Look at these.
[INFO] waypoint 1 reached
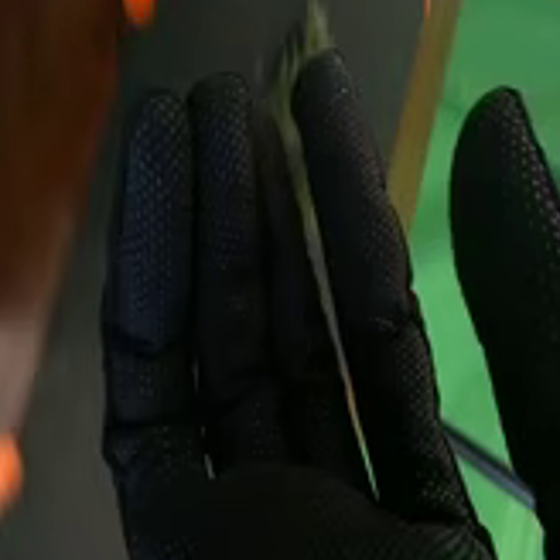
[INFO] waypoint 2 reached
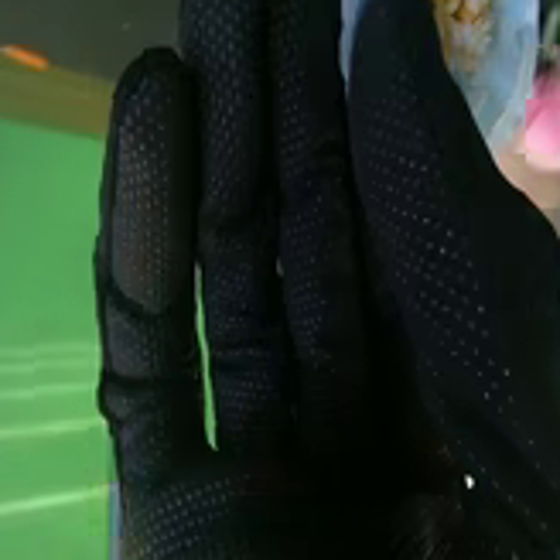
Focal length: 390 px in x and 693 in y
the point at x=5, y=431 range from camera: 108.1 centimetres
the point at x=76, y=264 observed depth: 114.6 centimetres
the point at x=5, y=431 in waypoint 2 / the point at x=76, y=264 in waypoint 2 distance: 29.8 centimetres
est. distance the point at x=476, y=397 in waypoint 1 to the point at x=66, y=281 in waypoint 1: 128.2 centimetres
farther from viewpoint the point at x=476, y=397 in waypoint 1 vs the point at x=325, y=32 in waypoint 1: the point at x=476, y=397 in waypoint 1
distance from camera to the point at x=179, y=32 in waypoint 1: 16.4 centimetres
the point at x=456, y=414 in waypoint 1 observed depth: 121.5 centimetres
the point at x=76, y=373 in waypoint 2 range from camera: 115.7 centimetres
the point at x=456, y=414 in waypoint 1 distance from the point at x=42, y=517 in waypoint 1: 126.1 centimetres
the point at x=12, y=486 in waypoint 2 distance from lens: 109.1 centimetres
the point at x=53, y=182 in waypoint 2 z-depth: 110.7 centimetres
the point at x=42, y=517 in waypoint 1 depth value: 16.1 centimetres
